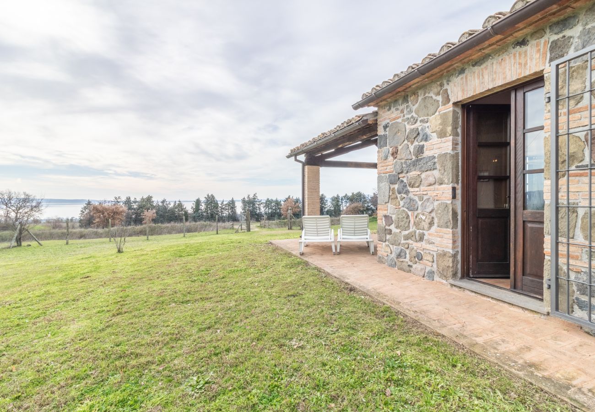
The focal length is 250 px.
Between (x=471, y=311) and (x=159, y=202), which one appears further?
(x=159, y=202)

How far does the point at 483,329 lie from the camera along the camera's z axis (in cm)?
215

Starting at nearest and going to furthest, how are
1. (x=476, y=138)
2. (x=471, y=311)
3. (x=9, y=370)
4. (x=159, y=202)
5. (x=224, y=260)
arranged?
(x=9, y=370), (x=471, y=311), (x=476, y=138), (x=224, y=260), (x=159, y=202)

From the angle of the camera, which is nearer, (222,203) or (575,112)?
(575,112)

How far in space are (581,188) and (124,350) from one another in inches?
162

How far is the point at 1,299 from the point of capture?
12.1 feet

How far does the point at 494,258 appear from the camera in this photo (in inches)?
134

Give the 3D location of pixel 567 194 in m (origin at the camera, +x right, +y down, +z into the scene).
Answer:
(2.23, -0.09, 2.04)

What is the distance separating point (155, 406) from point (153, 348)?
30.0 inches

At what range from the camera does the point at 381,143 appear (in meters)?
4.43

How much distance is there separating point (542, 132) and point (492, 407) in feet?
8.93

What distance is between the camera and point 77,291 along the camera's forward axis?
384 centimetres

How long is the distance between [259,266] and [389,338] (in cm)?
308

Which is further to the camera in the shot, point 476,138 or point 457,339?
point 476,138

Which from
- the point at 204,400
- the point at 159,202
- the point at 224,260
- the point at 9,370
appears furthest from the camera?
the point at 159,202

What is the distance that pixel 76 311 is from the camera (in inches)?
120

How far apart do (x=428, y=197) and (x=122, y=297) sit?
179 inches

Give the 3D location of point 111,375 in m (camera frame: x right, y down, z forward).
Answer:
(-1.35, 1.23, 1.79)

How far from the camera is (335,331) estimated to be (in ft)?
7.43

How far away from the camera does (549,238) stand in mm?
2250

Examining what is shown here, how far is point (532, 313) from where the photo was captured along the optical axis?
2408 millimetres

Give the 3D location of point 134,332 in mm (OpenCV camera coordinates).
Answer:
(-1608, 1246, 2434)

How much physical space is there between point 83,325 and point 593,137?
16.8ft
